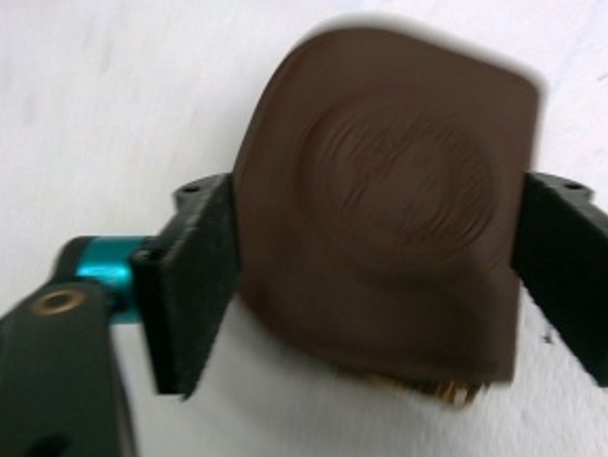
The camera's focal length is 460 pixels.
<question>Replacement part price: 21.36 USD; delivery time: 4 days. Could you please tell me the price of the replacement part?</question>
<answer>21.36 USD</answer>
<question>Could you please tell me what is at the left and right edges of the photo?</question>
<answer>Black gripper jaws</answer>
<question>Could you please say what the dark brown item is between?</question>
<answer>The dark brown item is between the two black jaws of the gripper.</answer>
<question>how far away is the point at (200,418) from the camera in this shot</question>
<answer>5.0 inches</answer>
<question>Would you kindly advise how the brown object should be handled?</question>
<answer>Hold it steadily by its two opposite sides with a gentle, even grip.</answer>
